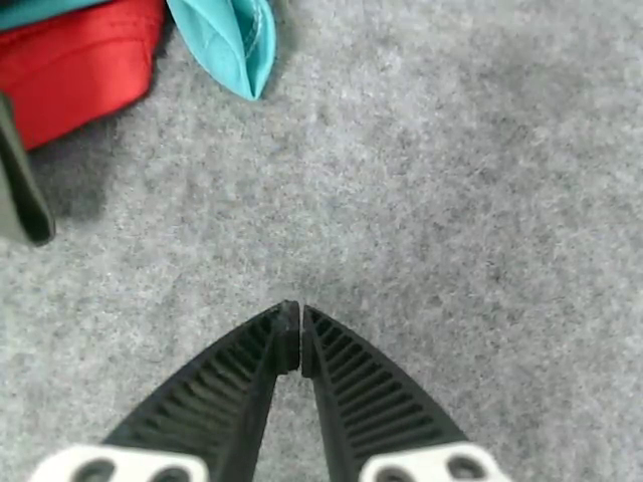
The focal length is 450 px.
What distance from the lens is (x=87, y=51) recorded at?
127 millimetres

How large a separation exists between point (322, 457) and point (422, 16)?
141 mm

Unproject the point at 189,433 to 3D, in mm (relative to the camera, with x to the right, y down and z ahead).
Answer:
(-25, 34, 80)

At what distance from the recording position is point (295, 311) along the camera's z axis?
0.424ft

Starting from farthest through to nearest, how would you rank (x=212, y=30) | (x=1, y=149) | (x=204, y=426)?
(x=212, y=30)
(x=1, y=149)
(x=204, y=426)

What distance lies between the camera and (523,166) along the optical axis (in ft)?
0.475

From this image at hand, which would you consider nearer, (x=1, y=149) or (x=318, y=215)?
(x=1, y=149)

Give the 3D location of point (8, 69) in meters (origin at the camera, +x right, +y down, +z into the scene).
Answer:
(-0.087, -0.046, 0.121)

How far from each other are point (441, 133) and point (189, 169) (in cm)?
8.0

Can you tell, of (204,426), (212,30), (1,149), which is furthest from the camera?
(212,30)

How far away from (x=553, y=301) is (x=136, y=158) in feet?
0.445

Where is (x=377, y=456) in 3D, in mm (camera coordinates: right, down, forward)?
(8, 36, 75)

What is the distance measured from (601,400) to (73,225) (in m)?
0.168

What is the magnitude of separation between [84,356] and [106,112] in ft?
0.234

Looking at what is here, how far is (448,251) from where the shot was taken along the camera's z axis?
0.141 meters

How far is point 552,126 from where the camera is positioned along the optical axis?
0.480 feet

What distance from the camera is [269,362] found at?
0.347 ft

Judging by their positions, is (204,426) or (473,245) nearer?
(204,426)

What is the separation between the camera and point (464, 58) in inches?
5.78

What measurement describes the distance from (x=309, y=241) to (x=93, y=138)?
0.238 feet

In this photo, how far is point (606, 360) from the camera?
140 mm

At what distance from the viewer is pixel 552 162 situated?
14.5 cm

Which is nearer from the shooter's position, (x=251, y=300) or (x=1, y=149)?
(x=1, y=149)
